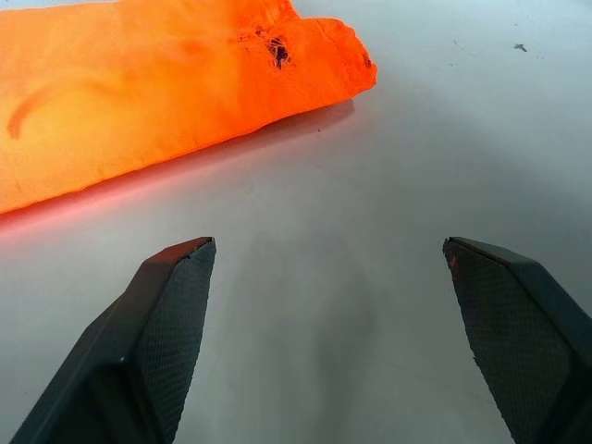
What distance is pixel (276, 271) from the camera at?
[A] 0.29m
[B] 0.13m
Answer: [B] 0.13m
camera to pixel (268, 117) distance pls
[A] 0.23m
[B] 0.12m
[C] 0.16m
Answer: [C] 0.16m
What depth does the camera see pixel (213, 76) at?
[A] 0.62m
[B] 0.08m
[C] 0.31m
[D] 0.16m
Answer: [D] 0.16m
How far from the camera would you say pixel (334, 360) is?
[A] 0.11m
[B] 0.48m
[C] 0.23m
[D] 0.05m
Answer: [A] 0.11m
Which sits closer to the camera, pixel (130, 284) or pixel (36, 164), in this frame?
[A] pixel (130, 284)
[B] pixel (36, 164)
Answer: [A] pixel (130, 284)
Any idea how far pixel (213, 76) is from pixel (268, 117)?
[A] 0.06m
[B] 0.01m
[C] 0.03m
[D] 0.12m
Answer: [C] 0.03m
If I'm looking through this camera, how far away is pixel (226, 191)?
[A] 0.32m
[B] 0.15m
Answer: [B] 0.15m
